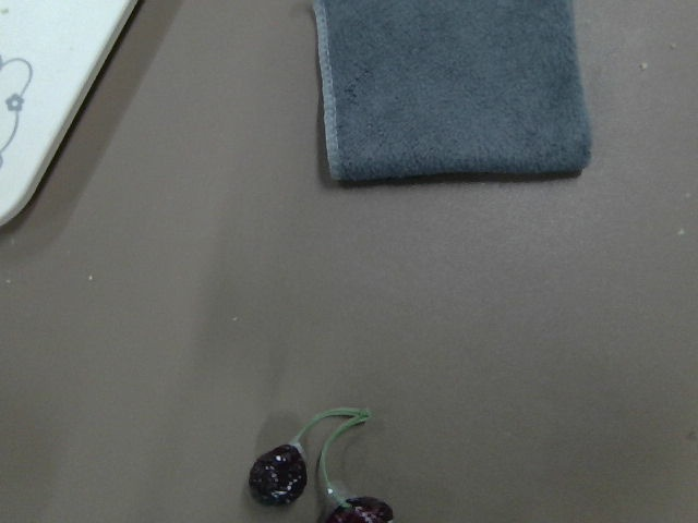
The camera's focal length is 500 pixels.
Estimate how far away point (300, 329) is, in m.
0.231
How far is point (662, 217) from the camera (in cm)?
23.5
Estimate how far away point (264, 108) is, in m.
0.255
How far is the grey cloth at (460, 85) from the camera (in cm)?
23.6
